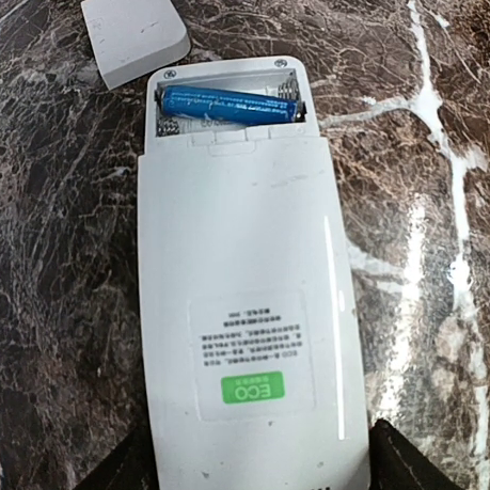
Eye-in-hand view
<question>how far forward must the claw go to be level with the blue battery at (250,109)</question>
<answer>4.8 centimetres or so.</answer>
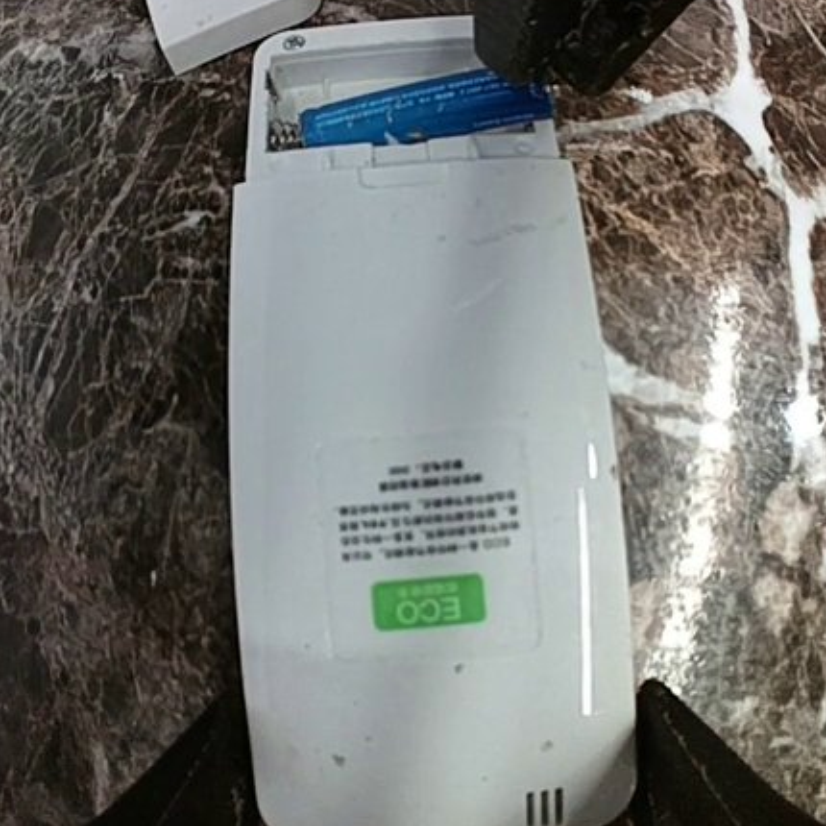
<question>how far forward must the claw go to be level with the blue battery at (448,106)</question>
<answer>4.6 centimetres or so.</answer>
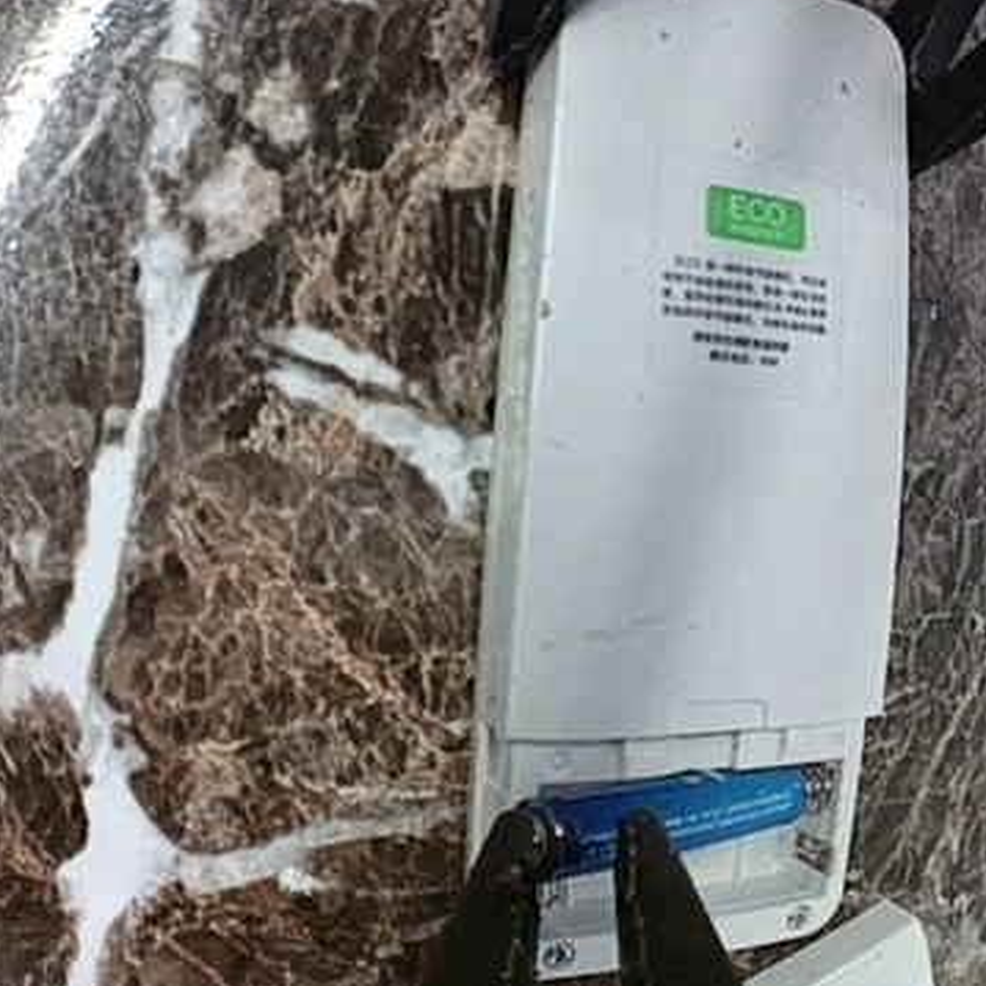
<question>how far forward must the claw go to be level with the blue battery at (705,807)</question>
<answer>1.2 centimetres or so.</answer>
